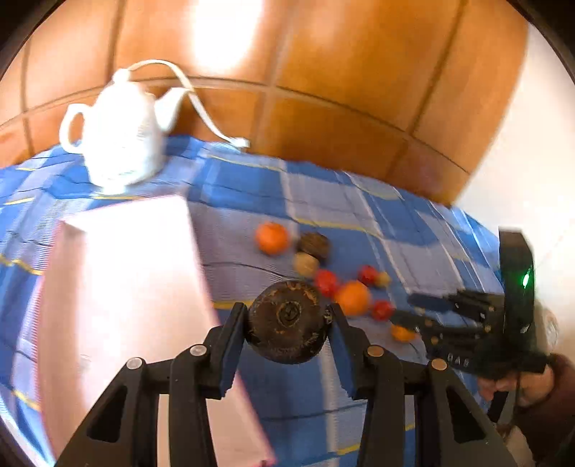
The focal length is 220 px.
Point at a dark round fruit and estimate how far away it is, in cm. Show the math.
Position in the image: (286, 322)
Endpoints: (251, 304), (325, 338)
Apparent size = √((325 − 251)² + (338 − 304)²) = 81 px
Actual size ≈ 3.9 cm
Depth = focal length × actual size / apparent size = 220 × 3.9 / 81 = 10.6 cm
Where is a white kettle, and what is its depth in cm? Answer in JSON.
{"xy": [126, 124], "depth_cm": 21.8}
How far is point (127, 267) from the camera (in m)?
0.20
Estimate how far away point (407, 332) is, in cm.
22.0
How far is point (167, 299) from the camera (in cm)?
19.4
